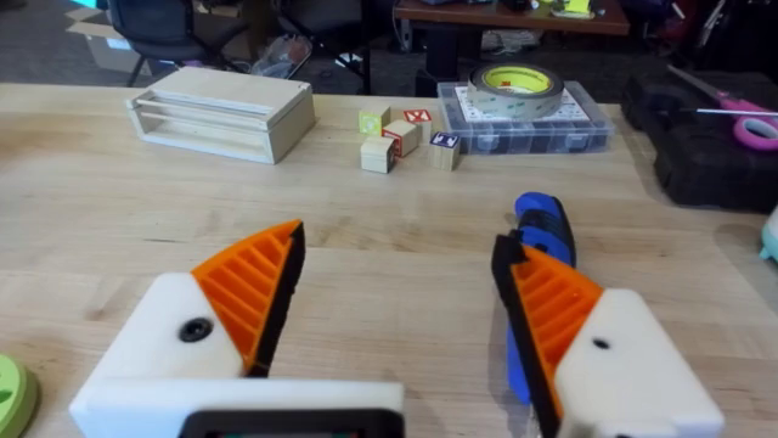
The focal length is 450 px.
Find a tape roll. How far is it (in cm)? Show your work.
Pixel: (514, 90)
Opposite edges: (468, 91), (562, 91)
Apparent size = 562 - 468 = 94 px
Real size ~ 10.9 cm
Distance from the camera = focal length * real size / apparent size = 450 * 10.9 / 94 = 52.2 cm
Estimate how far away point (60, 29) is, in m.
3.51
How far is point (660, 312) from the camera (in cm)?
35.3
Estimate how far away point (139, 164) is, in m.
0.50
